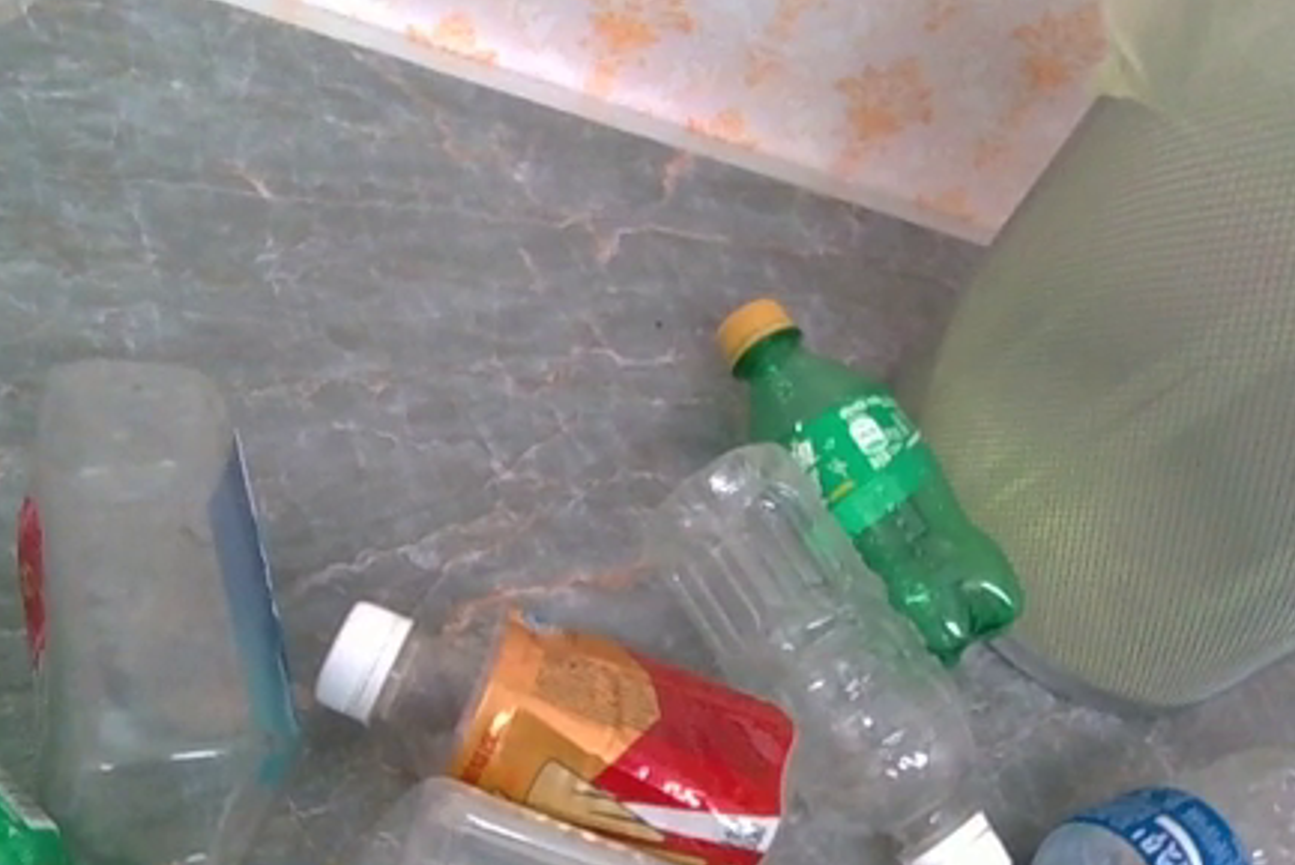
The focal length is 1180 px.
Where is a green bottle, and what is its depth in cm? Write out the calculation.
Position in the image: (946, 576)
Edges: (734, 312), (1001, 630)
Apparent size = √((1001 − 734)² + (630 − 312)²) = 415 px
True size ≈ 16.2 cm
Depth = focal length × true size / apparent size = 1180 × 16.2 / 415 = 46.1 cm
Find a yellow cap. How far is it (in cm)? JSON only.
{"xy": [758, 321], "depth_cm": 46.5}
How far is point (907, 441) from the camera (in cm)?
43.9
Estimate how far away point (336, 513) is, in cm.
37.8
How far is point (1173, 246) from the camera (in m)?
0.37
